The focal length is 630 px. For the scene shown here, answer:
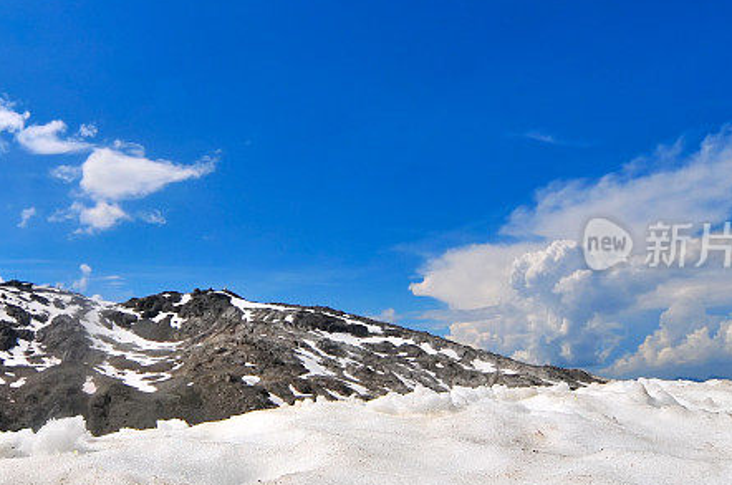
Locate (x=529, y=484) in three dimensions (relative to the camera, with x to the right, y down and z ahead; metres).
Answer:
(0.94, 1.44, 3.89)

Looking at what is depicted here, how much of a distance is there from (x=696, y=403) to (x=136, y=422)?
73.1m

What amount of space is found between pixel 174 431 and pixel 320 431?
147cm

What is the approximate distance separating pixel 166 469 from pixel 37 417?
8130 cm

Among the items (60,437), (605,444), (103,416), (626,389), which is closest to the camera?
(60,437)

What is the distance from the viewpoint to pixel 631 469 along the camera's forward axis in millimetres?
4247

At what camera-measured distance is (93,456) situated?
12.4 feet

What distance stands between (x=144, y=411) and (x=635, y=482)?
78.2 metres

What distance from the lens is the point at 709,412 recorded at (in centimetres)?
591

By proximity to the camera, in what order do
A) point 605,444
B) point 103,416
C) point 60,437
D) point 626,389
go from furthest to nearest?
point 103,416
point 626,389
point 605,444
point 60,437

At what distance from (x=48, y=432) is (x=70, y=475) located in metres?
0.72

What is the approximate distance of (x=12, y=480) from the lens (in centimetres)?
327

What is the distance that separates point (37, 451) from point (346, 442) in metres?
2.07

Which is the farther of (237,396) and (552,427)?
(237,396)

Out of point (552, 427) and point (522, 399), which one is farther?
point (522, 399)

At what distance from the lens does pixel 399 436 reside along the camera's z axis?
4869mm

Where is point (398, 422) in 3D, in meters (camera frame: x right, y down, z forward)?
(0.24, 1.50, 5.31)

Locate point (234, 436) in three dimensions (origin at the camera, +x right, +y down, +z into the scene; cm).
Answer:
(-105, 153, 487)

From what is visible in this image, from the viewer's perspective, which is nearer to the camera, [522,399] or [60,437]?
[60,437]

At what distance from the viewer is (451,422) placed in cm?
526

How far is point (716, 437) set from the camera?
5.30 metres

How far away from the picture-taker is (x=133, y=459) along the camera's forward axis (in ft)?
12.6

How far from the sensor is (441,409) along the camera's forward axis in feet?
19.1
